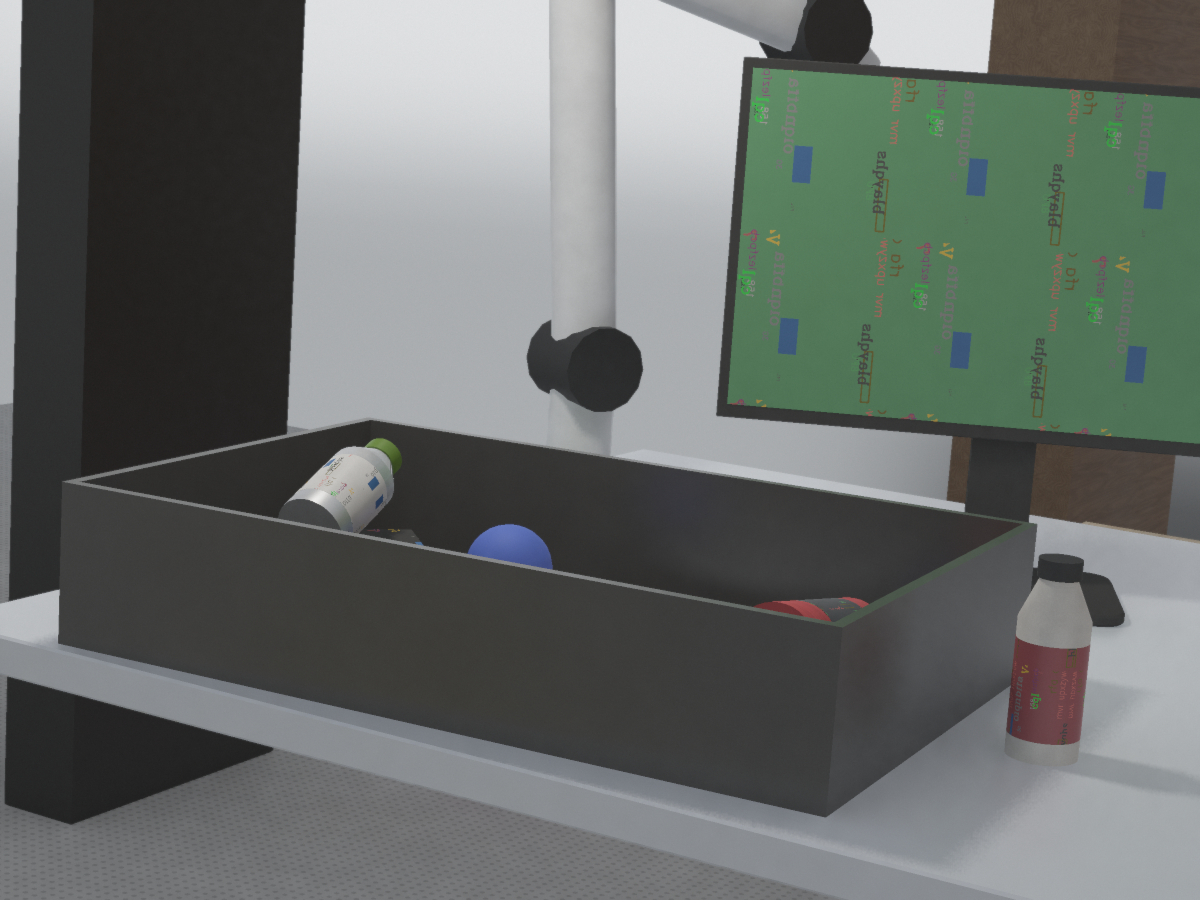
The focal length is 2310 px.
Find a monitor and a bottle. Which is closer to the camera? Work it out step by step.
Monitor: at (967, 265), depth ≈ 197.7 cm
Bottle: at (347, 488), depth ≈ 166.0 cm
Comparison: 166.0 < 197.7
Closer: bottle
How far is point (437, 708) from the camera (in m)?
1.532
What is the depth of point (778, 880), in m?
1.378
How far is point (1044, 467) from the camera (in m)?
3.892
